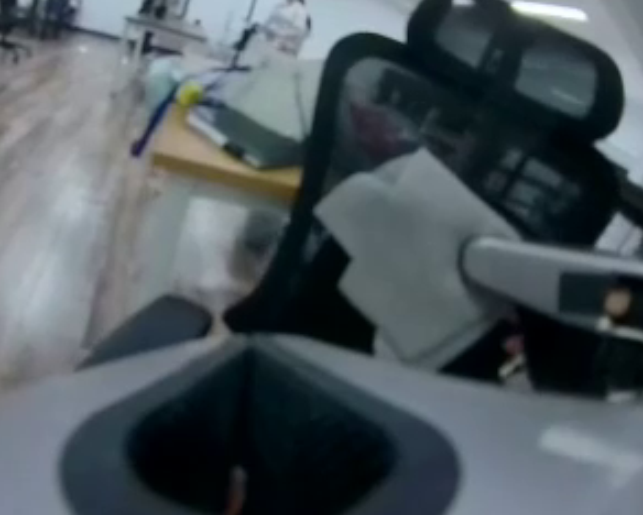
Which sits closer to the camera, the spot at pixel (227, 84) or the spot at pixel (53, 177), in this frame?
A. the spot at pixel (227, 84)
B. the spot at pixel (53, 177)

A

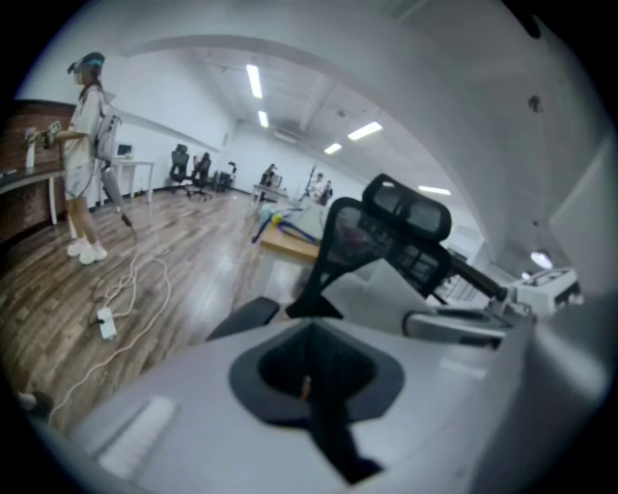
Which sits closer to the camera, the spot at pixel (225, 206) or the spot at pixel (180, 302), in this frame?
A. the spot at pixel (225, 206)
B. the spot at pixel (180, 302)

B

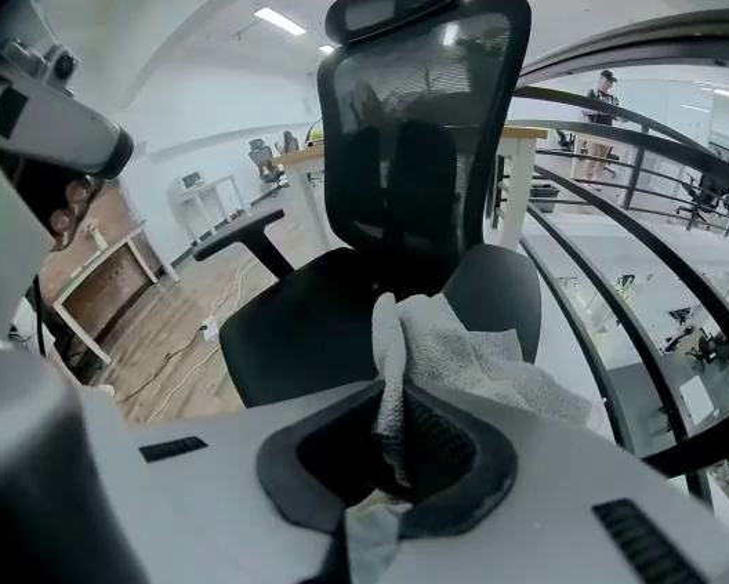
Which sits closer to the camera, the spot at pixel (318, 274) or the spot at pixel (452, 347), in this frame?
A. the spot at pixel (318, 274)
B. the spot at pixel (452, 347)

B

